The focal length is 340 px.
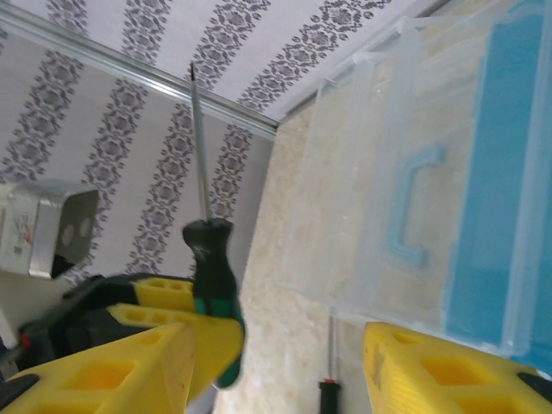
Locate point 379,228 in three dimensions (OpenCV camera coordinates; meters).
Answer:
(0.126, 0.021, 0.412)

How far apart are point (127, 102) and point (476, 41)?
2.226 ft

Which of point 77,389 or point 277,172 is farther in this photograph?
point 277,172

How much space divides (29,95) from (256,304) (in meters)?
0.616

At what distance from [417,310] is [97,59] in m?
0.770

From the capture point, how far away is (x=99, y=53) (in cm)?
71.3

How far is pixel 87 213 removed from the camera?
0.181 meters

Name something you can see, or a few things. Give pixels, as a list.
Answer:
- clear lid (371, 172)

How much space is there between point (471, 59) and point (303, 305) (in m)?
0.380

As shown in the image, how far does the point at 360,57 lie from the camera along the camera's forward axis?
56.7cm

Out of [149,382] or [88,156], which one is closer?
[149,382]

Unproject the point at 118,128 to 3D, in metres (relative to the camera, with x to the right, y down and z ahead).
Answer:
(-0.346, -0.180, 0.742)

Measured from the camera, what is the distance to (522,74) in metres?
0.233

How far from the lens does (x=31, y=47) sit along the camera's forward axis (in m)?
0.681

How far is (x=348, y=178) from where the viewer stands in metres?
0.501

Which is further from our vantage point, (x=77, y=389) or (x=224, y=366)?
(x=224, y=366)

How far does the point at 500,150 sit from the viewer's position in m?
0.226

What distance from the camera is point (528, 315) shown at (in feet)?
0.595
